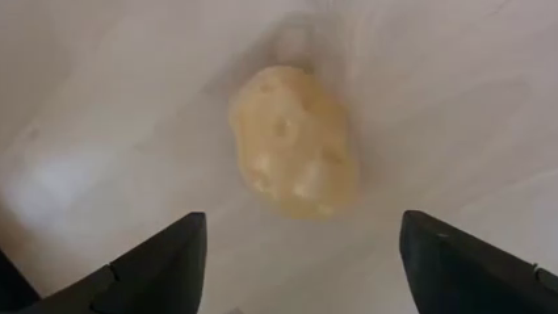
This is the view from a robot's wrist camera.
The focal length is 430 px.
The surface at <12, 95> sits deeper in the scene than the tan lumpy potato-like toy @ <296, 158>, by 5.0 cm.
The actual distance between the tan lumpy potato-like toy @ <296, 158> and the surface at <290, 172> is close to 0.5 cm.
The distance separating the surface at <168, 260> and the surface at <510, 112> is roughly 13.3 cm.
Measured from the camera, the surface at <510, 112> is 15.6 cm away.
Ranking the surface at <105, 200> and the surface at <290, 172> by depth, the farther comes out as the surface at <105, 200>.
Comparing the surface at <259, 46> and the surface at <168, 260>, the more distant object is the surface at <259, 46>.
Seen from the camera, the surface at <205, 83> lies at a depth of 17.5 cm.
